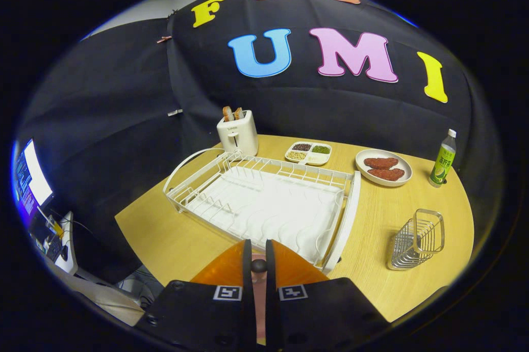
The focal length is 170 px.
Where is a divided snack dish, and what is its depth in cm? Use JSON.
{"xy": [309, 153], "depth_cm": 54.8}
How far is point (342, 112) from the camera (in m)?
0.595
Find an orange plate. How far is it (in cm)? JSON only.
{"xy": [228, 270], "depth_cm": 8.8}
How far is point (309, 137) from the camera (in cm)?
73.5
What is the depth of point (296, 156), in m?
0.546
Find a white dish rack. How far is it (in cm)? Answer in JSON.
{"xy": [266, 204], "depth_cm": 37.9}
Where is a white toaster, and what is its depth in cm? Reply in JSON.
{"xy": [237, 132], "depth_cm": 51.9}
